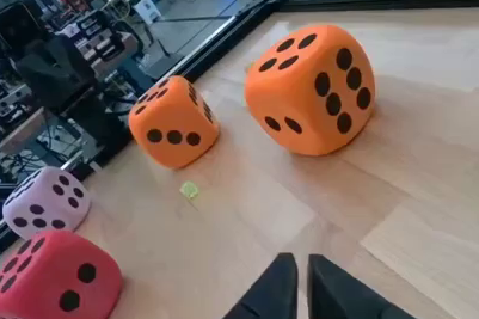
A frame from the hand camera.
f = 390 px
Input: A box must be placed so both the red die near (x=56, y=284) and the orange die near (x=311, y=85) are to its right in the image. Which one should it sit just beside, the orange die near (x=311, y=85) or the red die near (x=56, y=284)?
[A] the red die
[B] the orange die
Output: A
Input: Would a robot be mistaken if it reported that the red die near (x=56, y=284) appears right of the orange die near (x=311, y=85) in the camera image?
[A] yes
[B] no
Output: A
